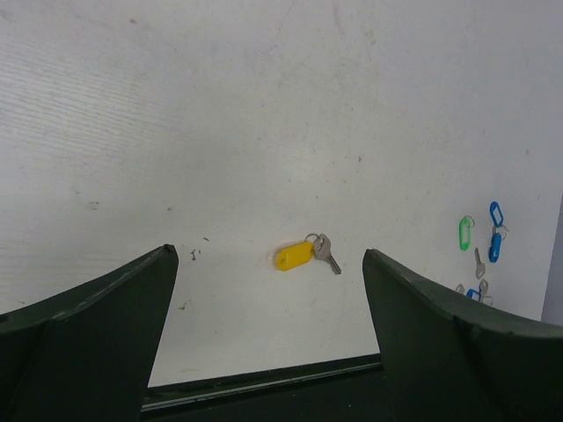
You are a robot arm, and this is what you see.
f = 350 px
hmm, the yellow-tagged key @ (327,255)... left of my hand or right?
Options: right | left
right

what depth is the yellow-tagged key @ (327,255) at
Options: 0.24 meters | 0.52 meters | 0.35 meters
0.35 meters

